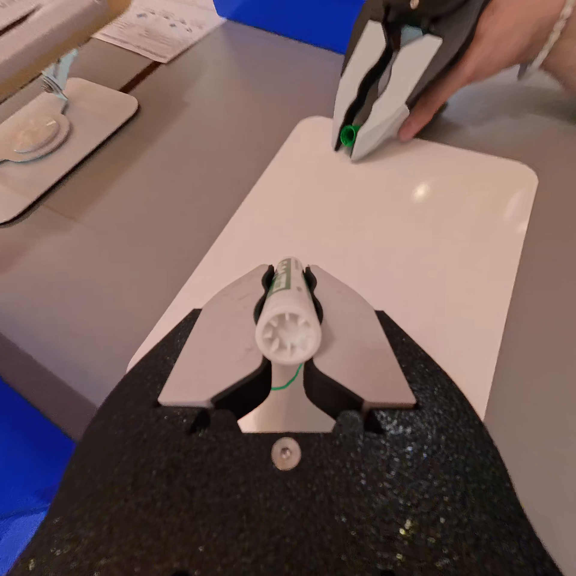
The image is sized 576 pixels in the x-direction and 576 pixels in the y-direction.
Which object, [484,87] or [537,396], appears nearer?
[537,396]

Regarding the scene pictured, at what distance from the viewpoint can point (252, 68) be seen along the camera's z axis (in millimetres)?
322

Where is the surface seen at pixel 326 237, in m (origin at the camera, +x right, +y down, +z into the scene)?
(0.033, -0.044, 0.211)

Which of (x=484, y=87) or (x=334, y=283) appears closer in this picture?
(x=334, y=283)

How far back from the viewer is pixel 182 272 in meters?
0.213

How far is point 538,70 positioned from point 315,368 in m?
0.415

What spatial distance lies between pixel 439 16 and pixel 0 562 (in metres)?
0.393

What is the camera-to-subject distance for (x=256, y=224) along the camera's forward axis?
0.736 ft

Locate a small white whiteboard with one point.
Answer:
(389, 249)

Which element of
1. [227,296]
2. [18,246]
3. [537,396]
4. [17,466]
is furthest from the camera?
[18,246]

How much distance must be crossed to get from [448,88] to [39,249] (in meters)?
0.403

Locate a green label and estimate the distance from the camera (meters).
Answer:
[281, 280], 0.092 meters

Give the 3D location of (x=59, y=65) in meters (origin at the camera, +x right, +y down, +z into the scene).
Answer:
(-0.265, -0.258, 0.280)

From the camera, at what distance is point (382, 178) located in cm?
22.8

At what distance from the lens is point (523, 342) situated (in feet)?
0.536

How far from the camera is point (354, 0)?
0.260 metres

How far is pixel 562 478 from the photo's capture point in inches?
5.33

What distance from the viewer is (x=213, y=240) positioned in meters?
0.223

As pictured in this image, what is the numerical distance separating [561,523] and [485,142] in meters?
0.287
